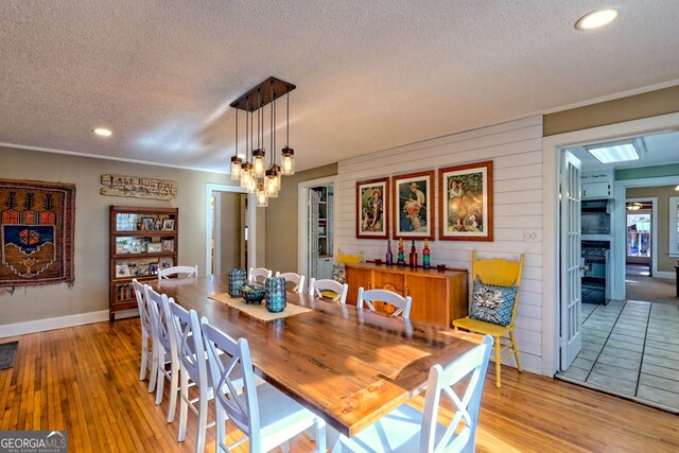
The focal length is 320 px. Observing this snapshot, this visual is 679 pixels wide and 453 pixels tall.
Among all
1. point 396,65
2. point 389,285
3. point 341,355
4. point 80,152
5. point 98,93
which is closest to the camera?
point 341,355

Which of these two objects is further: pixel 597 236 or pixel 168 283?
pixel 597 236

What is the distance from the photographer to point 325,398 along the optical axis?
1109mm

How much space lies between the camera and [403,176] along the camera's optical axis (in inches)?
160

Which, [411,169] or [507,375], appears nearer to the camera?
[507,375]

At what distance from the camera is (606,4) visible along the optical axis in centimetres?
154

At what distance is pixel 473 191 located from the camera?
341 cm

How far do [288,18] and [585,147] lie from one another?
4.45m

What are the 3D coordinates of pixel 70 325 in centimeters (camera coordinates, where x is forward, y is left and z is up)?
(444, 375, -138)

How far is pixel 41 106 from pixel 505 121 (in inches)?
167

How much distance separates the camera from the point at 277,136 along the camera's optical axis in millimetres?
3670

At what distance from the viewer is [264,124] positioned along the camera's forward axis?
321 cm

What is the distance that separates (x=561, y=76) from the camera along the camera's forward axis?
7.46ft

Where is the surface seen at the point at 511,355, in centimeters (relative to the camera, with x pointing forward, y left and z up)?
(315, -171, -128)

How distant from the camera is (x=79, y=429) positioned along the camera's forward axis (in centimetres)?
218

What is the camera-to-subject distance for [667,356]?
3.27 m

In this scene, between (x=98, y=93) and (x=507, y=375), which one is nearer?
(x=98, y=93)

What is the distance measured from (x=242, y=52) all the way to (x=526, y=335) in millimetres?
3360

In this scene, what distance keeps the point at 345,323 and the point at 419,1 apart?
177cm

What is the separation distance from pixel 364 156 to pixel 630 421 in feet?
12.2

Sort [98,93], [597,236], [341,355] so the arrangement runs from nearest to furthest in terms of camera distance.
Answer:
[341,355] < [98,93] < [597,236]

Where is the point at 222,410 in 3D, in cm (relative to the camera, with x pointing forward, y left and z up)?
(157, 58, -90)

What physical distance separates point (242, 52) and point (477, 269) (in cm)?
286
